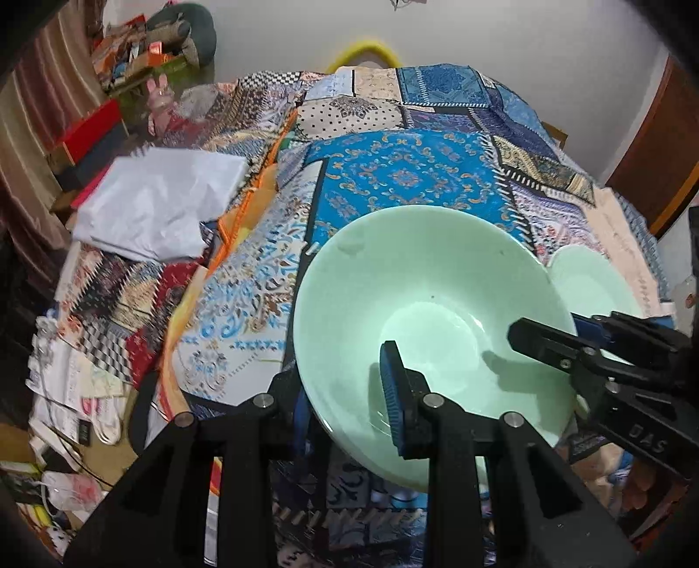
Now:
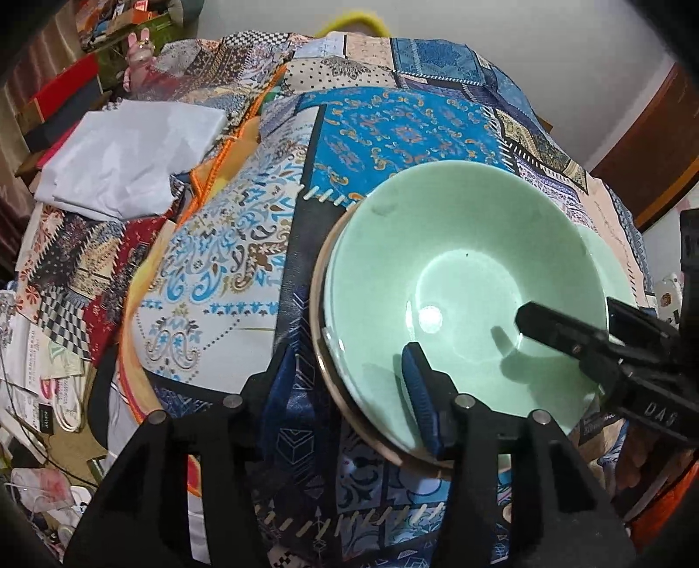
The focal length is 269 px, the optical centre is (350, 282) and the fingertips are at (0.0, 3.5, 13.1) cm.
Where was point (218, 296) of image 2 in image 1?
[240, 334]
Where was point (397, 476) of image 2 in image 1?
[381, 482]
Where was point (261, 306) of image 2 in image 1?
[272, 343]
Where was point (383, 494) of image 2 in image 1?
[368, 497]
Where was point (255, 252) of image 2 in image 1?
[268, 300]
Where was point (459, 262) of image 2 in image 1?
[425, 303]
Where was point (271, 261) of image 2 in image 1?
[279, 308]
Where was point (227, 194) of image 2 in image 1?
[247, 248]
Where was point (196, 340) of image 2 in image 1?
[224, 369]
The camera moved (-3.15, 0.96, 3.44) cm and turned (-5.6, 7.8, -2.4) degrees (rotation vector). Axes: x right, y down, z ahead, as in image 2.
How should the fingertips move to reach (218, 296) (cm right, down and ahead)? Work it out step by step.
Same point in image 1: (240, 334)
Lens distortion: small
Corrected for the turn = (240, 334) rotated by (5.6, -7.8, 2.4) degrees = (195, 304)
Parallax in x = 195 - 218 = -23 px
Pixels from centre = 195 - 350 = -155 px
Depth = (focal length * move right - pixels from centre * move ahead) / parallax = (269 * (-3.15) - (-155) * 3.44) / (-23) = (-847.35 - (-533.2)) / (-23) = -314.15 / (-23) = 13.7 cm
Right of the camera ~ -7.4 cm
Down from the camera ~ 0.8 cm
Offset = (right, down, depth) - fingertips = (-7.4, 0.8, 13.7) - (0.0, 3.5, 13.1) = (-7.4, -2.7, 0.6) cm
Is that point where the fingertips would close? no
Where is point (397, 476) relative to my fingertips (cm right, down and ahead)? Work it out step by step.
Same point in image 1: (381, 482)
Lens distortion: too large to triangulate
Depth by eye ~ 11.8 cm
Right of the camera ~ 2.6 cm
Down from the camera ~ 10.6 cm
Offset = (right, down, depth) - fingertips = (2.6, 10.6, 11.8) - (0.0, 3.5, 13.1) = (2.6, 7.1, -1.3) cm
Is that point where the fingertips would close? no
